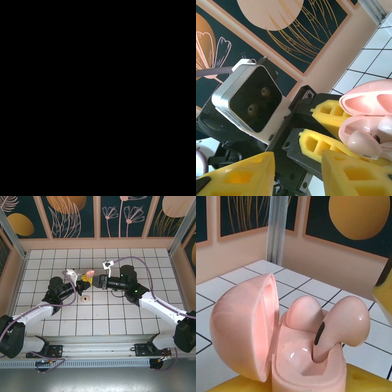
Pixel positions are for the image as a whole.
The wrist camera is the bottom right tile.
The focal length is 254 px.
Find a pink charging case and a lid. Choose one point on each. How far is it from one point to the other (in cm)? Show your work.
Pink charging case: pixel (306, 388), depth ≈ 7.2 cm
Lid: pixel (242, 324), depth ≈ 7.9 cm
Difference in the image plane ≈ 2.6 cm
Depth difference = 7.9 - 7.2 = 0.7 cm
Straight-line distance = √(difference in the image plane² + depth difference²) = √(2.6² + 0.7²) = 2.7 cm
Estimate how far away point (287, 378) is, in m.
0.07
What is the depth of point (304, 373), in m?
0.09
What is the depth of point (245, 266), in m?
0.80
